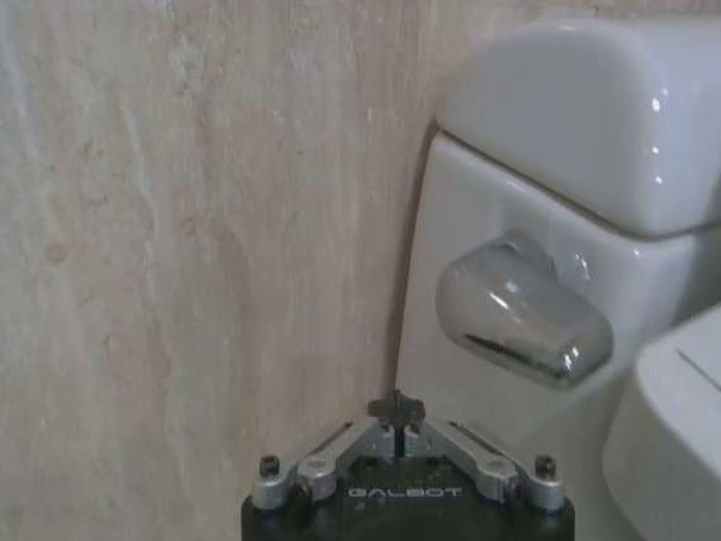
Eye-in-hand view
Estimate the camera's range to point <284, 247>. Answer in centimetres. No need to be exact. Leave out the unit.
30

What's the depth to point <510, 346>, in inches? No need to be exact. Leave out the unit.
7

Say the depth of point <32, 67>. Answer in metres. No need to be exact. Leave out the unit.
0.21

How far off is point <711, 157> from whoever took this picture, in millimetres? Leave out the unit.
177

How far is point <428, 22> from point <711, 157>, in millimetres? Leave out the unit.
187

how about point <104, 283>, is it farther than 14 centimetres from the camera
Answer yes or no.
yes

